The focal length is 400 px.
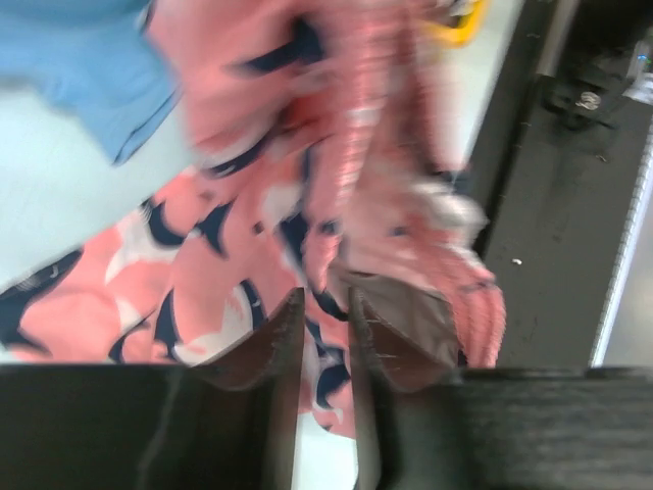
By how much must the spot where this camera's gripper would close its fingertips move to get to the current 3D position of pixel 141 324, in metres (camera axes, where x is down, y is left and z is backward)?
(0.049, 0.163, -0.197)

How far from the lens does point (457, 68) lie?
0.39 meters

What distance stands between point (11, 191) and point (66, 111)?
0.299 feet

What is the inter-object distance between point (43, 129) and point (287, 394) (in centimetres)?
43.1

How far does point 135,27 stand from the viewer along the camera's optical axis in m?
0.39

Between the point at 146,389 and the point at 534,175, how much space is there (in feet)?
1.33

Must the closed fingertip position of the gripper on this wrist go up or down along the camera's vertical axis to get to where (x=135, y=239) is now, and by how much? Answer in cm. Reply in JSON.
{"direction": "up", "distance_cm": 2.6}

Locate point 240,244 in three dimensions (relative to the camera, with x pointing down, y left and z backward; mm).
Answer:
(-3, 75, -333)

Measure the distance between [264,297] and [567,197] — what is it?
293 millimetres

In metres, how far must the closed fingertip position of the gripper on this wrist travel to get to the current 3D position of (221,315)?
0.22

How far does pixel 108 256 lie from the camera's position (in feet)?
1.18

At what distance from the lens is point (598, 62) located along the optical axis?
37.8 cm

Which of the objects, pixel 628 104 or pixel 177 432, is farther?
pixel 628 104

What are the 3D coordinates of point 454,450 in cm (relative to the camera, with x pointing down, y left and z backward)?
(1.6, -1.0, -3.1)

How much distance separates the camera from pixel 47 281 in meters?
0.34

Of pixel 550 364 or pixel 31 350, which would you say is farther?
pixel 550 364

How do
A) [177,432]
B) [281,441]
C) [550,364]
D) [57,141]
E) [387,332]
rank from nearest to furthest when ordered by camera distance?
[177,432], [281,441], [387,332], [550,364], [57,141]

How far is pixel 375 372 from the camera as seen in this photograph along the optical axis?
2.91 inches

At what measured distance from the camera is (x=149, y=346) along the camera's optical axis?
33.3cm

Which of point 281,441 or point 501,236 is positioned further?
point 501,236

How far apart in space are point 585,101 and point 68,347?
510 millimetres

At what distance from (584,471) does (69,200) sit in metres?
0.44

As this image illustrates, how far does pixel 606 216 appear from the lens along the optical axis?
36.6cm

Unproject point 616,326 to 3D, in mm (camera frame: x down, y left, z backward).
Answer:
(70, -258, -355)

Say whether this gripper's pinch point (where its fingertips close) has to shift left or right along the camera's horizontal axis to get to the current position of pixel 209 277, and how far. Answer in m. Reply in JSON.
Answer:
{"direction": "left", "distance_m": 0.101}

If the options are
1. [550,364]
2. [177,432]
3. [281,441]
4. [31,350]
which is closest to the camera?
[177,432]

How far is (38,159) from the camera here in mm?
376
